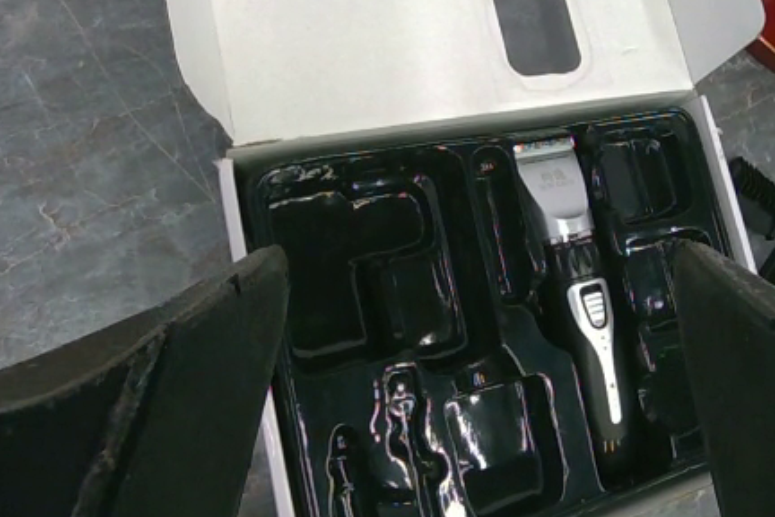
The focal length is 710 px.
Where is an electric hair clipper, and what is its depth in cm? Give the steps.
Location: (574, 288)
Endpoints: (541, 140), (616, 469)
Apparent size = sqrt((616 - 541)^2 + (469 - 140)^2) = 337 px
Actual size: about 17.6 cm
Depth = focal length * actual size / apparent size = 710 * 17.6 / 337 = 37.1 cm
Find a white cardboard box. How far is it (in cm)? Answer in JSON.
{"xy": [330, 0], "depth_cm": 34.0}
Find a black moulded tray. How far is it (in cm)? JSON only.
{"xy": [427, 395], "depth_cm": 32.7}
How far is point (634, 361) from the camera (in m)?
0.37
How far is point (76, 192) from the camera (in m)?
0.34
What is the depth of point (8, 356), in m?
0.31
